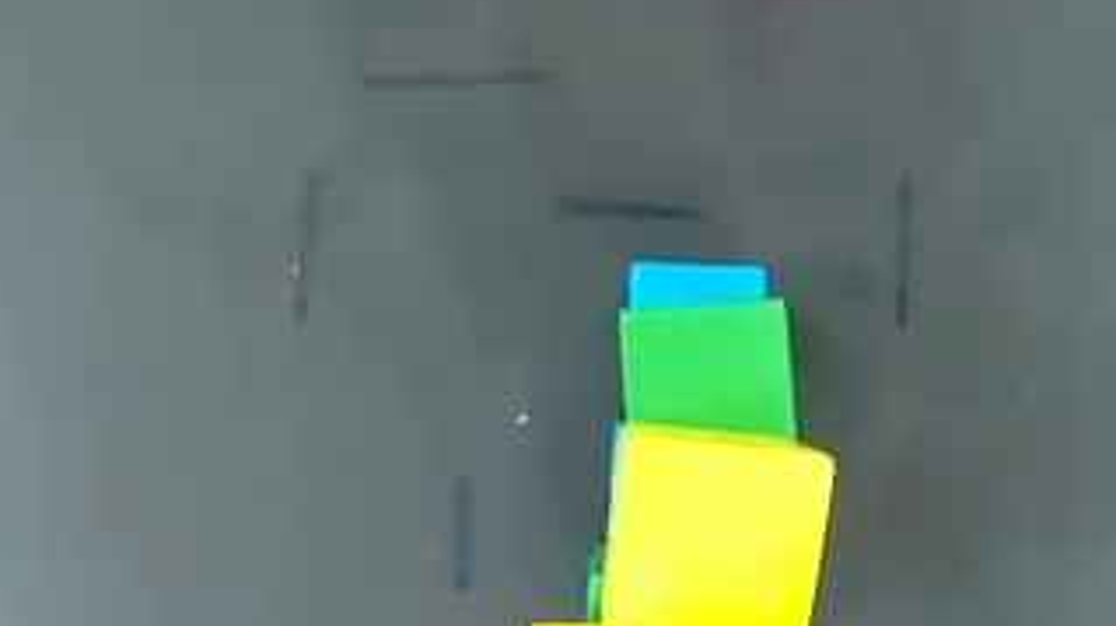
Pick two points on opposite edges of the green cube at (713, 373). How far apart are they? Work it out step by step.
Actual size ≈ 3.0 cm
Edge pixels: (626, 379), (793, 369)
Size in the image = √((793 - 626)² + (379 - 369)²) = 167 px
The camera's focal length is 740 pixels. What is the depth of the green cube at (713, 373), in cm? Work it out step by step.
Distance from the camera = focal length · actual size / size in the image = 740 · 3.0 / 167 = 13.3 cm
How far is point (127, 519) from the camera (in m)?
0.182
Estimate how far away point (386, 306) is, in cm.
18.6
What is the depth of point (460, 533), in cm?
18.7
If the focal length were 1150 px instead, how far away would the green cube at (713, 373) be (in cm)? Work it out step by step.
Distance from the camera = focal length · actual size / size in the image = 1150 · 3.0 / 167 = 20.7 cm
